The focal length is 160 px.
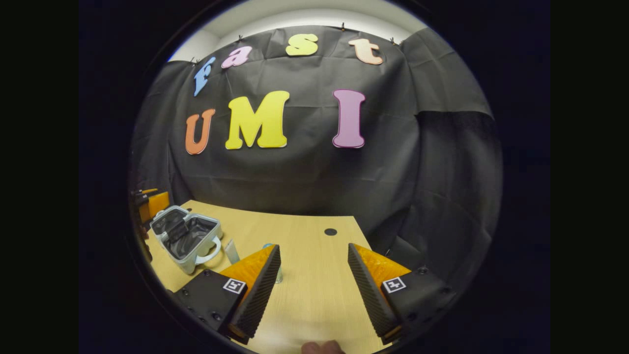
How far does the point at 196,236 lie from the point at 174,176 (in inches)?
21.53

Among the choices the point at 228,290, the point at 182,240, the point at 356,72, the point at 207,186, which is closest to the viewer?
the point at 228,290

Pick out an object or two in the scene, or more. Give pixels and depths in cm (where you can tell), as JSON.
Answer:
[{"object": "bottle", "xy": [279, 277]}, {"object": "white tube", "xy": [231, 250]}, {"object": "table", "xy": [314, 294], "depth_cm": 33.4}, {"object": "suitcase", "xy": [185, 236], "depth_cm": 46.6}]

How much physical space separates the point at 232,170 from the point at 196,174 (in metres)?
0.266

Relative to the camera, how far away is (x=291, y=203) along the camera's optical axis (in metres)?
0.797

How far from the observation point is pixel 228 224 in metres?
0.657

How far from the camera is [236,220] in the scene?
2.313 feet

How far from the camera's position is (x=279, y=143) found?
713mm

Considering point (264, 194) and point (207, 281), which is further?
point (264, 194)

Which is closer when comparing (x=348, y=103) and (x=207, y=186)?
(x=348, y=103)

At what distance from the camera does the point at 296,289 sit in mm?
350

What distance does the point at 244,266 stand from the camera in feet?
0.328

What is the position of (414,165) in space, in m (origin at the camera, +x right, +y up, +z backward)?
(0.566, 0.166, -0.753)

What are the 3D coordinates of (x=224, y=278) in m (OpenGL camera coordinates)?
(-0.052, -0.058, -0.072)

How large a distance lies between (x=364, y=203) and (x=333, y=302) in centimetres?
59.2

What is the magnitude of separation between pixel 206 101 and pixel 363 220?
1.189 m

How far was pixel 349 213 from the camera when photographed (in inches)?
32.02

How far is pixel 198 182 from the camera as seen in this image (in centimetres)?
79.3
